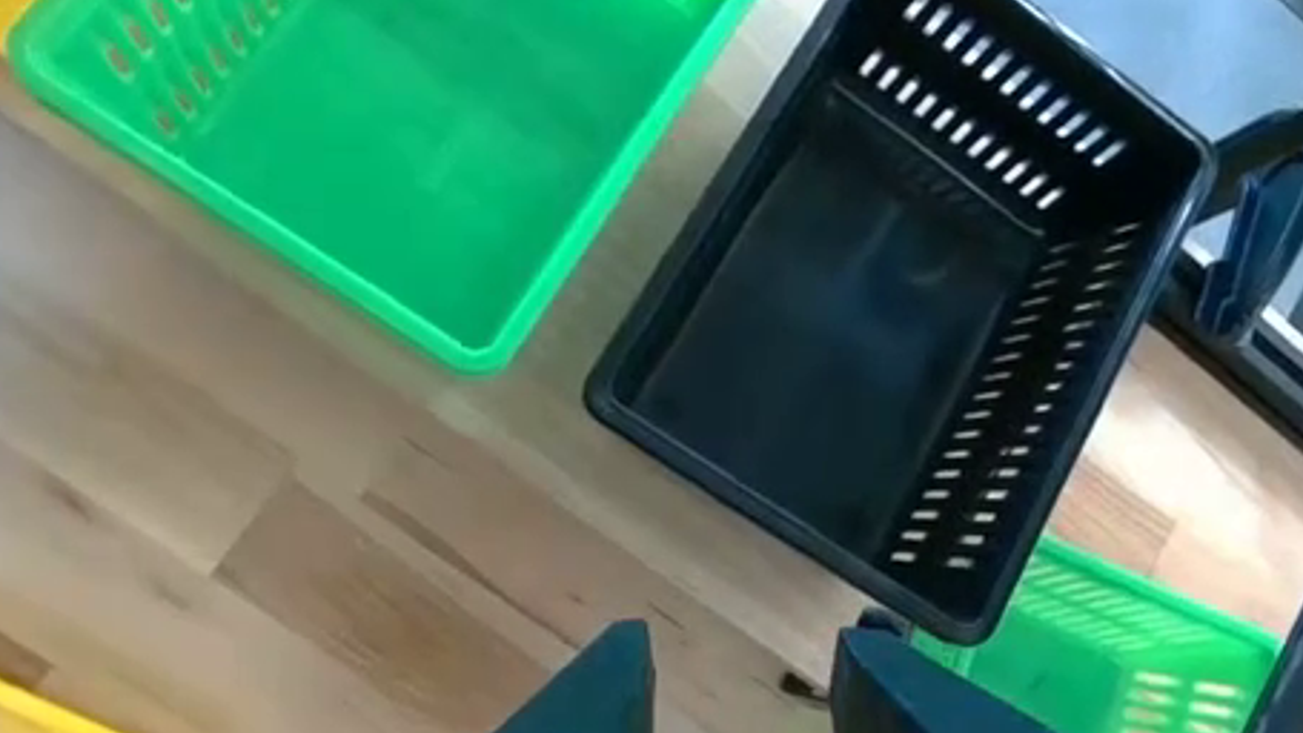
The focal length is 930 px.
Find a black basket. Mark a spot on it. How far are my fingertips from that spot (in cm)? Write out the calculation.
Where the fingertips would meet: pixel (748, 658), depth: about 10.9 cm
Black basket: pixel (903, 353), depth: about 28.9 cm
Forward = object depth - fingertip depth = 28.9 - 10.9 = 18.0 cm
Right of the fingertips: about 6.6 cm
Down from the fingertips: about -6.4 cm
Straight-line distance = sqrt(forward^2 + right^2 + down^2) = sqrt(18.0^2 + 6.6^2 + (-6.4)^2) = 20.2 cm
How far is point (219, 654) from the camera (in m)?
0.28
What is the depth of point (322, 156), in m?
0.26
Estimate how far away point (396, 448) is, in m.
0.30
